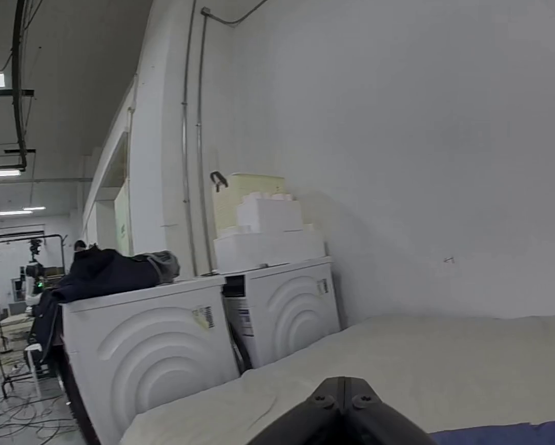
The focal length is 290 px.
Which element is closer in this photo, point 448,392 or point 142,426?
point 448,392

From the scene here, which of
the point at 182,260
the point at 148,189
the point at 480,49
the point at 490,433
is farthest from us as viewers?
the point at 148,189

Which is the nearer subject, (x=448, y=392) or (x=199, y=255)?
(x=448, y=392)

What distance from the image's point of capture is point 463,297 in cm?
106.0

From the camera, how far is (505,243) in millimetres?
934

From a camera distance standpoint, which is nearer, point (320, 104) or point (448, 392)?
point (448, 392)

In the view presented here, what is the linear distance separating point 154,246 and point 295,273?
1.183 metres

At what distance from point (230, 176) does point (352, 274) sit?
0.833 metres

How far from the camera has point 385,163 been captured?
4.479ft

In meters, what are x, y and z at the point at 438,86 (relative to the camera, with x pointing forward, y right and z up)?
(1.144, 0.720, 0.672)

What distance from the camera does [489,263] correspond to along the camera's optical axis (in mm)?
981

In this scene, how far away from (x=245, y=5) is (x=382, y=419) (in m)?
3.174

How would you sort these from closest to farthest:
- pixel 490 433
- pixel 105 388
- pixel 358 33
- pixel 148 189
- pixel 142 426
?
pixel 490 433 < pixel 142 426 < pixel 105 388 < pixel 358 33 < pixel 148 189

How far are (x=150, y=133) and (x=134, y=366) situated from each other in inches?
71.18

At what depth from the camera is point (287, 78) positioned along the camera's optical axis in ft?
6.223

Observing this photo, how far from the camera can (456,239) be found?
43.21 inches

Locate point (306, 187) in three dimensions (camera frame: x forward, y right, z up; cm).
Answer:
(176.1, 17.0, 21.3)

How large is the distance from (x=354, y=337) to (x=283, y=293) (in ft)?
1.159

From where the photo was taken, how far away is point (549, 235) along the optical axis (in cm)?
79.0

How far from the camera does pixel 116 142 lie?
117.83 inches

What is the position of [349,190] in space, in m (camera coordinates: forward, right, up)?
(1.533, 0.382, 0.176)

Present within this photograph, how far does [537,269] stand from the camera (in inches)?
32.40

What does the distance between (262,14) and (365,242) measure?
2.141 metres
